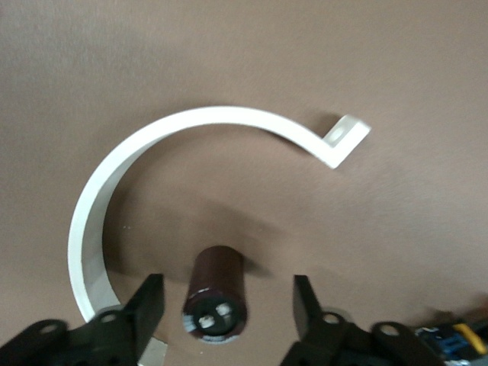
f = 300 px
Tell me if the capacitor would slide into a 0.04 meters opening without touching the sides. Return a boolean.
True
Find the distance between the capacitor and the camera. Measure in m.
0.126
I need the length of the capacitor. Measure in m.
0.050
